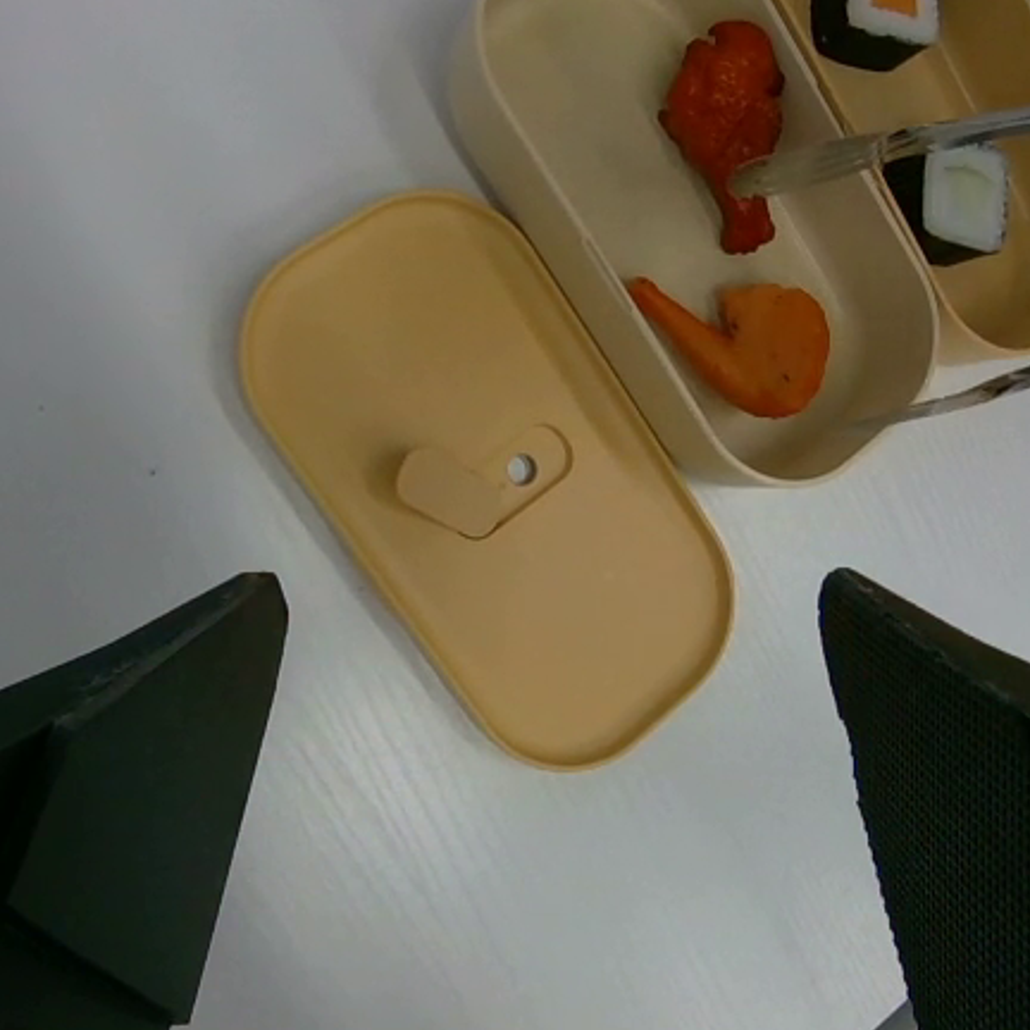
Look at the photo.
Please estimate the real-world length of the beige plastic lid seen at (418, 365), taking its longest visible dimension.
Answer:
18.6 cm.
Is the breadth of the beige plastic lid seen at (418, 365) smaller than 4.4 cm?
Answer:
No.
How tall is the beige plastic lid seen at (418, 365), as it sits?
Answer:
1.5 cm.
